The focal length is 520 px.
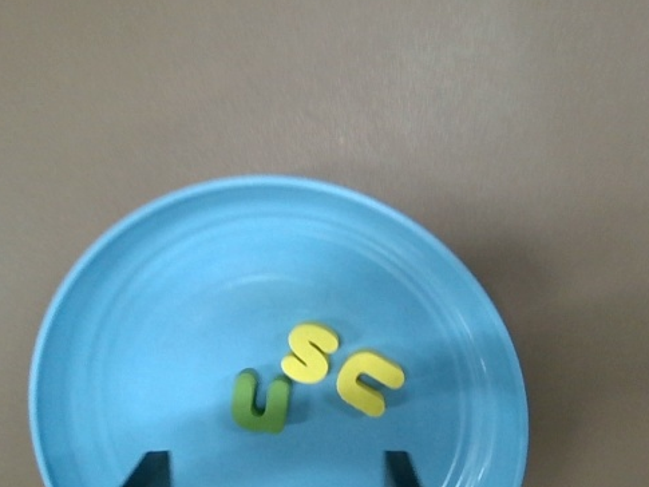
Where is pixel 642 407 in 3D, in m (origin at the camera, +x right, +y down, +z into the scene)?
(0.131, 0.067, 0.211)

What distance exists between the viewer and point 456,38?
0.679ft

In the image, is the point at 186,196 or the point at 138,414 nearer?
the point at 186,196

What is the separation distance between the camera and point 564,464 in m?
0.216

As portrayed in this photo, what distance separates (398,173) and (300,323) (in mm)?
73

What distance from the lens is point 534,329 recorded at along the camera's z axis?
21.3 cm

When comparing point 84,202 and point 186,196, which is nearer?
point 186,196

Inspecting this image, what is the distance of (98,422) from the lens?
21.9 centimetres

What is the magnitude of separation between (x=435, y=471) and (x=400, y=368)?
4.7 cm

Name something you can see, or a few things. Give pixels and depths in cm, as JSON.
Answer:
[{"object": "blue plate", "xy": [146, 299], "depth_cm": 21.6}]

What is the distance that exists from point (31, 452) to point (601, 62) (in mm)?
298

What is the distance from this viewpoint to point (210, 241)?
0.693 feet

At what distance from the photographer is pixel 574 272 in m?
0.210

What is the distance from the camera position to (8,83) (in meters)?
0.222

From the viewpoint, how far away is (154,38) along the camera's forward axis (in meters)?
0.216

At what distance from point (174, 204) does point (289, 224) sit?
45mm

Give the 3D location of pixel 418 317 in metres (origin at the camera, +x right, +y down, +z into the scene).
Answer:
(0.038, 0.030, 0.209)
